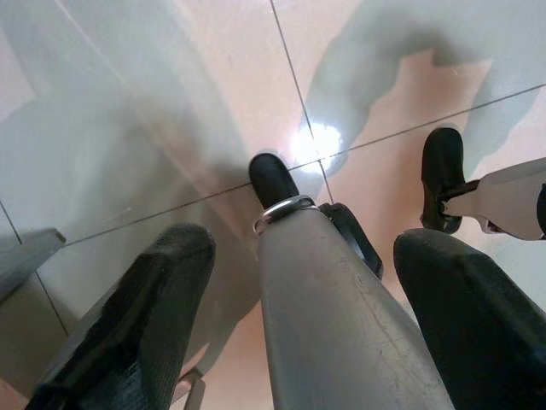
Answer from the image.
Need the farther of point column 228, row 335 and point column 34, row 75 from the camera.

Point column 228, row 335

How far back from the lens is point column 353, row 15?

56.5 cm

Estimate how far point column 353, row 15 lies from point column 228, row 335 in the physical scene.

62.3 cm

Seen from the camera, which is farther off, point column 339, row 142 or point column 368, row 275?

Point column 339, row 142

